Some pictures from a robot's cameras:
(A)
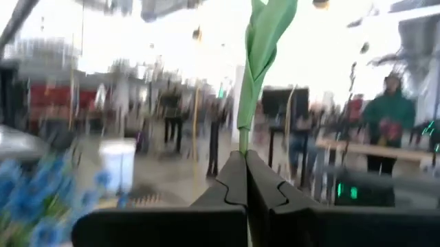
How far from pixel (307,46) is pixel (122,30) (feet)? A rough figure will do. 11 feet.
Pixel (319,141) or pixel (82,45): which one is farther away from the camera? Pixel (82,45).
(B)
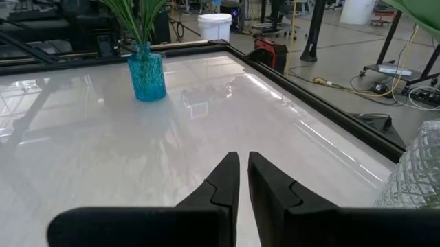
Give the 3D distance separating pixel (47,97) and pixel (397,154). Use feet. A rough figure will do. 2 feet.
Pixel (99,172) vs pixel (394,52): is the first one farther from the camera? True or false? False.
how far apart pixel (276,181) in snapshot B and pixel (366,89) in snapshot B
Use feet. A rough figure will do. 9 feet.
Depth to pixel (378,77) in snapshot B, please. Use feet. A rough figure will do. 9 feet.
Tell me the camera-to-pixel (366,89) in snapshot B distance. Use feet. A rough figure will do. 8 feet.
